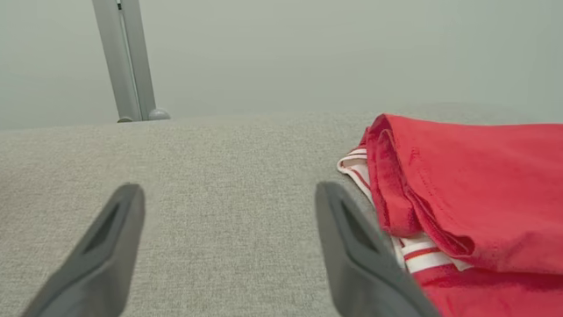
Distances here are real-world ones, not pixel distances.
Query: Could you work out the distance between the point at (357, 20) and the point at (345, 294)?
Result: 0.709 meters
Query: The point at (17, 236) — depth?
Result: 0.276 meters
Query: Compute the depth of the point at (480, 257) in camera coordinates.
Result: 0.229 meters
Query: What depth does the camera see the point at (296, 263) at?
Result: 0.268 meters
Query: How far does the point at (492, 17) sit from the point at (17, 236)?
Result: 0.770 meters
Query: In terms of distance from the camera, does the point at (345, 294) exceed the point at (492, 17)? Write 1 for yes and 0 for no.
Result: 0
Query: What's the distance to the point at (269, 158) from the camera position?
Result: 0.378 meters
